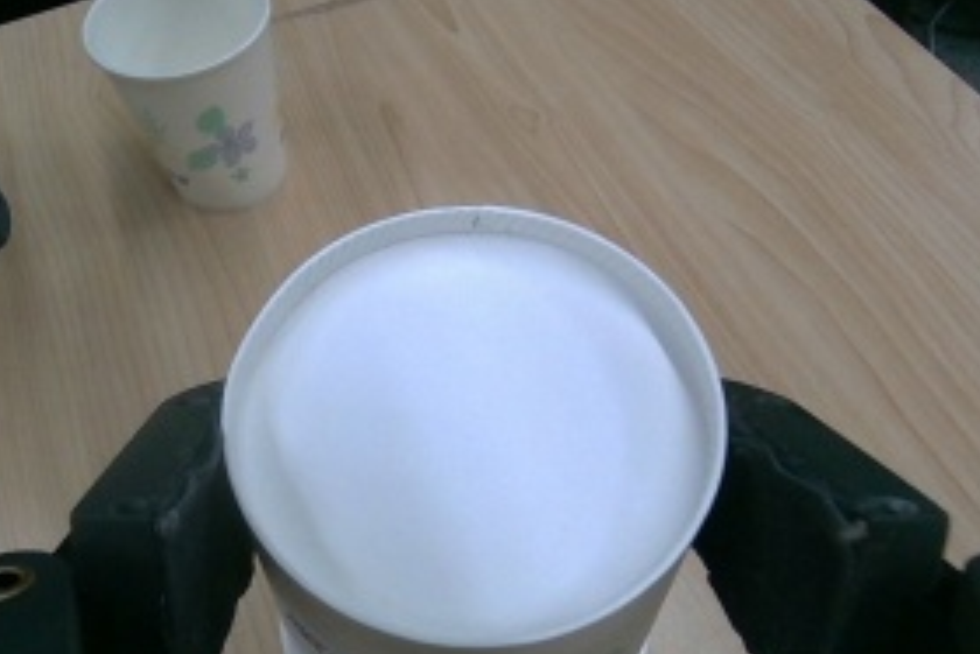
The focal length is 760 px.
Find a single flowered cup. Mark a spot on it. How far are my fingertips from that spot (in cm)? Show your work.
Where the fingertips would meet: pixel (468, 435), depth ≈ 11.2 cm
Single flowered cup: pixel (187, 82), depth ≈ 27.4 cm
Forward = object depth - fingertip depth = 27.4 - 11.2 = 16.2 cm
Right of the fingertips ≈ -8.9 cm
Down from the fingertips ≈ -11.8 cm
Total distance = √(forward² + right² + down²) = √(16.2² + (-8.9)² + (-11.8)²) = 21.9 cm
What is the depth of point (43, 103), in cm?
39.0
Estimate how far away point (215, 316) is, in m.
0.315
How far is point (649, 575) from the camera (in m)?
0.074
